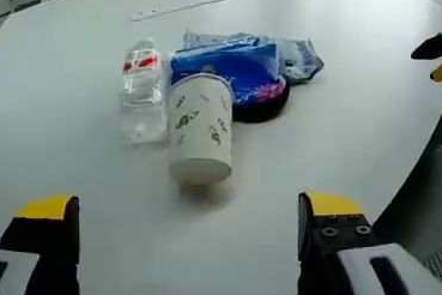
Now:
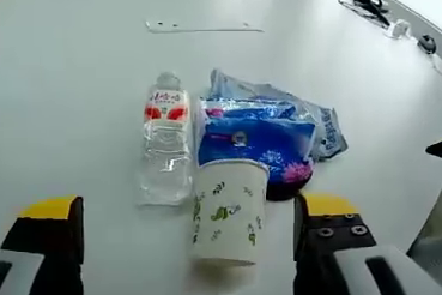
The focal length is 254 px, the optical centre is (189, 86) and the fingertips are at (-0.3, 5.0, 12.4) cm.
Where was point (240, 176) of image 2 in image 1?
[196, 87]
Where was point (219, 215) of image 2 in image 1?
[182, 122]
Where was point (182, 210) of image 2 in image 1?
[164, 144]
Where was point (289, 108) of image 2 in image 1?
[254, 41]
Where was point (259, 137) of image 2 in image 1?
[226, 67]
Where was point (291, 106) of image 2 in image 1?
[256, 39]
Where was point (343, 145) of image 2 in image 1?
[319, 64]
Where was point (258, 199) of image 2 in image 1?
[217, 104]
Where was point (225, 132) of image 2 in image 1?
[192, 68]
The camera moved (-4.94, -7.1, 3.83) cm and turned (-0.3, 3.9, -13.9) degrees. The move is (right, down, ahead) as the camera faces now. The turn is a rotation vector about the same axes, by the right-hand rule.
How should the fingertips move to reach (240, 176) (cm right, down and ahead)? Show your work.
Same point in image 1: (196, 87)
Lens distortion: small
With the camera's turn undone = (196, 87) rotated by (0.3, -3.9, 13.9) degrees = (179, 85)
Parallax in y = 85 - 176 = -91 px
Pixels from centre = 85 - 86 = -1 px
Depth = (focal length · move down - pixels from centre · move ahead) / parallax = (254 · (-7.1) - (-1) · 3.83) / (-91) = (-1803.4 - (-3.83)) / (-91) = -1799.57 / (-91) = 19.8 cm
Right of the camera ≈ 4.2 cm
Down from the camera ≈ 7.5 cm
Offset = (right, down, depth) - fingertips = (4.2, 7.5, 19.8) - (-0.3, 5.0, 12.4) = (4.5, 2.5, 7.4) cm
Between the fingers? no
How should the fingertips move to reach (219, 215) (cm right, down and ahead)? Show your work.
Same point in image 1: (182, 122)
Lens distortion: too large to triangulate
Depth ≈ 17.1 cm
Right of the camera ≈ 2.3 cm
Down from the camera ≈ 9.6 cm
Offset = (right, down, depth) - fingertips = (2.3, 9.6, 17.1) - (-0.3, 5.0, 12.4) = (2.6, 4.6, 4.7) cm
Between the fingers? no
